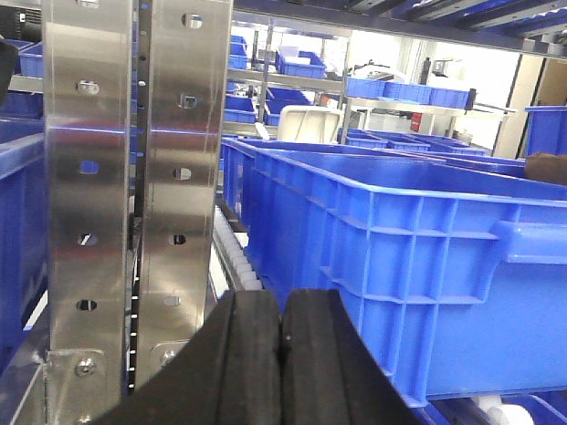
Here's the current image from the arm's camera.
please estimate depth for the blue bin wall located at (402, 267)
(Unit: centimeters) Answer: 32.3cm
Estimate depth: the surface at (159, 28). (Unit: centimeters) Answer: 26.9cm
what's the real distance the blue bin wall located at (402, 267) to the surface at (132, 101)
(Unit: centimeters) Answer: 21.3cm
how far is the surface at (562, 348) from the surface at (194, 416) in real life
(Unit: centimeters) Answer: 39.2cm
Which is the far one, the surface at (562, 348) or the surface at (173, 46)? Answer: the surface at (562, 348)
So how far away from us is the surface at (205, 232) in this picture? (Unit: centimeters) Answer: 31.5cm
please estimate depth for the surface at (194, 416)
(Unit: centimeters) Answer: 6.7cm
